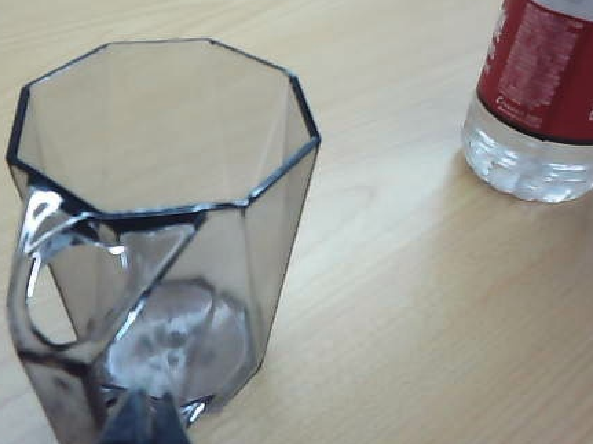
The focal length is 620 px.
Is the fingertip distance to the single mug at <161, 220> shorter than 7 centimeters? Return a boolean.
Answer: true
